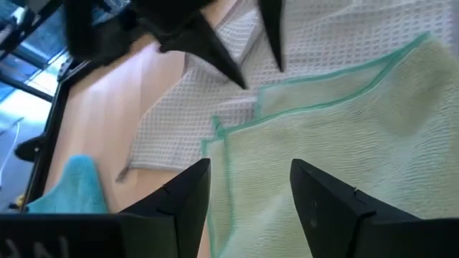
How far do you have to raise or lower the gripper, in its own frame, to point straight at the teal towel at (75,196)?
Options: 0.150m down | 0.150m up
0.150m down
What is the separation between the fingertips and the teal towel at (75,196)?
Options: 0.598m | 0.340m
0.340m
